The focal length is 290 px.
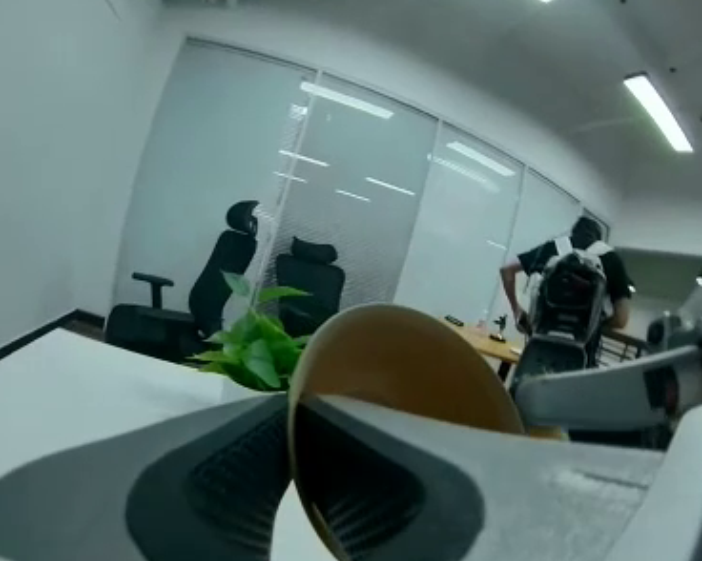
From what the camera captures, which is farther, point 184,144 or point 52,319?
point 184,144

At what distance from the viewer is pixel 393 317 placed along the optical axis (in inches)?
5.82

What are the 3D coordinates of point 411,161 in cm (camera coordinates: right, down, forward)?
(49.1, -91.6, 216.2)

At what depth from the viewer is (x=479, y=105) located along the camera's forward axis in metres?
2.222

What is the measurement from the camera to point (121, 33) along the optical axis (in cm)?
100.6

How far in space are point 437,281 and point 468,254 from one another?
1.191 ft

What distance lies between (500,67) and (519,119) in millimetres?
505

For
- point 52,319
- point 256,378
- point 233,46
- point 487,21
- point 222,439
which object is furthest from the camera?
point 487,21

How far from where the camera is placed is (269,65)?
1.718 metres

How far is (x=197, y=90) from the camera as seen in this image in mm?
1606

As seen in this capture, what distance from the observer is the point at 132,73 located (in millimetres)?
1277

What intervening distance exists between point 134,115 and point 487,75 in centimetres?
294.4

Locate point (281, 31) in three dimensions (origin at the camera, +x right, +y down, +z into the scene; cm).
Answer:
(-43.9, -187.1, 166.9)

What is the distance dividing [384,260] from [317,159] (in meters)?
0.909

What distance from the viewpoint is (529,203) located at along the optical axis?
100.54 inches

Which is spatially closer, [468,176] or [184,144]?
[184,144]

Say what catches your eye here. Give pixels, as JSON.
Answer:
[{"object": "backpack", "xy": [567, 290]}]

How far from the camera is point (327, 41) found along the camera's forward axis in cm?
178.1
